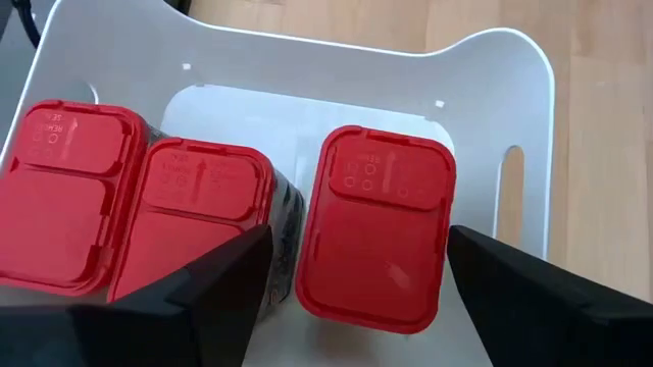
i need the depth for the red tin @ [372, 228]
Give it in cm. 10.7 centimeters.
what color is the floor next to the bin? light wood brown
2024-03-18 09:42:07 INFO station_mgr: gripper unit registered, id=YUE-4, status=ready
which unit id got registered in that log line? YUE-4
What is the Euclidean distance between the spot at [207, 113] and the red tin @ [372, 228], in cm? 14.0 centimeters.
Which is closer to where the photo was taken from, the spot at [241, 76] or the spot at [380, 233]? The spot at [380, 233].
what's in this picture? A white plastic bin on a wood-look surface holds three containers with red lids, with dark gripper fingers reaching in from the bottom.
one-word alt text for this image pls Containers
